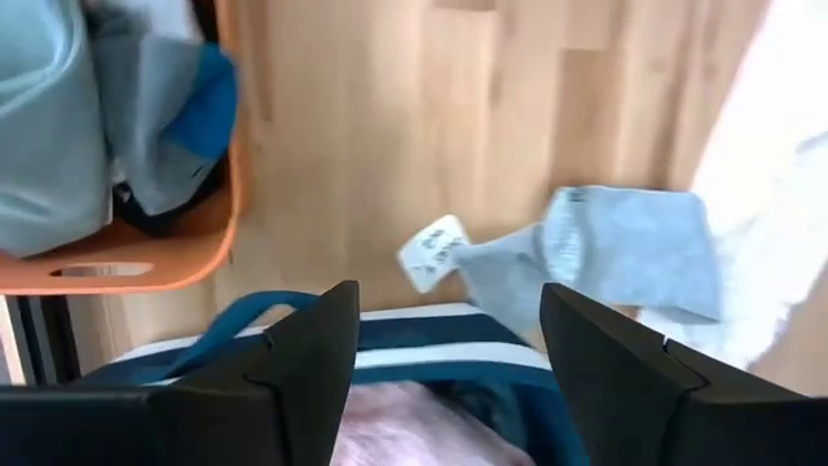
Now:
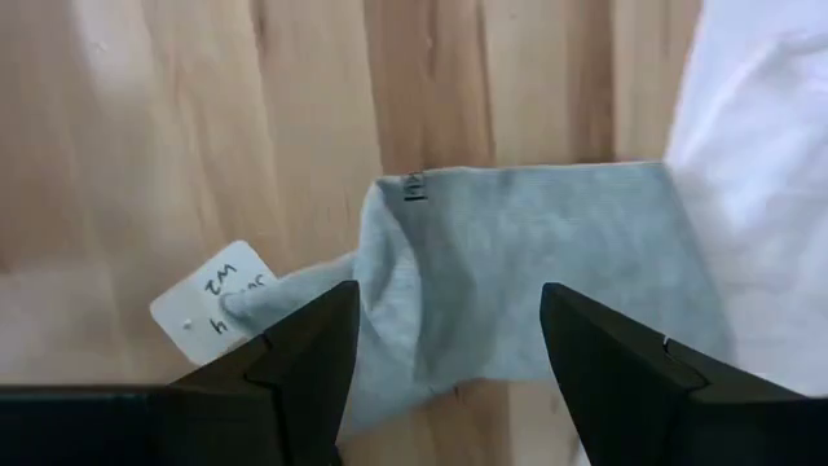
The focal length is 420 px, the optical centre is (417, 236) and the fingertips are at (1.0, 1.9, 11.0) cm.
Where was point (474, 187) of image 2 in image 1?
[607, 197]
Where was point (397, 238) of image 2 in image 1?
[570, 221]
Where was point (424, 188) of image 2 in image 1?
[583, 195]
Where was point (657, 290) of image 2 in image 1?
[688, 259]
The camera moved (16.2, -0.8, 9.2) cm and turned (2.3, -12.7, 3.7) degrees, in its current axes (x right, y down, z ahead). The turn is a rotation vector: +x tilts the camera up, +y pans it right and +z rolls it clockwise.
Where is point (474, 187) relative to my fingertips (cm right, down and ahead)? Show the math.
Match in image 1: (607, 197)
Lens distortion: small
Without the rotation = (607, 197) rotated by (-2.3, 12.7, -3.7) degrees = (730, 193)
Parallax in x = 730 − 474 = 256 px
Pixels from centre = 730 − 417 = 313 px
Depth = (focal length × move right − pixels from centre × move ahead) / parallax = (420 × 16.2 − 313 × 9.2) / 256 = (6804 − 2879.6) / 256 = 3924.4 / 256 = 15.3 cm
Right of the camera = (x − centre x) × depth / focal length = (474 − 417) × 15.3 / 420 = 2.1 cm
Down from the camera = (y − centre y) × depth / focal length = (187 − 236) × 15.3 / 420 = -1.8 cm
From the fingertips = (right, down, depth) − fingertips = (2.1, -1.8, 15.3) − (1.0, 1.9, 11.0) = (1.1, -3.7, 4.3) cm
Is that point where the fingertips would close? no
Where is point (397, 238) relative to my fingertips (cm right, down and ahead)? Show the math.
Match in image 1: (570, 221)
Lens distortion: small
Without the rotation = (570, 221) rotated by (-2.3, 12.7, -3.7) degrees = (686, 223)
Parallax in x = 686 − 397 = 289 px
Pixels from centre = 686 − 417 = 269 px
Depth = (focal length × move right − pixels from centre × move ahead) / parallax = (420 × 16.2 − 269 × 9.2) / 289 = (6804 − 2474.8) / 289 = 4329.2 / 289 = 15.0 cm
Right of the camera = (x − centre x) × depth / focal length = (397 − 417) × 15.0 / 420 = -0.7 cm
Down from the camera = (y − centre y) × depth / focal length = (238 − 236) × 15.0 / 420 = 0.1 cm
From the fingertips = (right, down, depth) − fingertips = (-0.7, 0.1, 15.0) − (1.0, 1.9, 11.0) = (-1.7, -1.8, 4.0) cm
Is that point where the fingertips would close? no
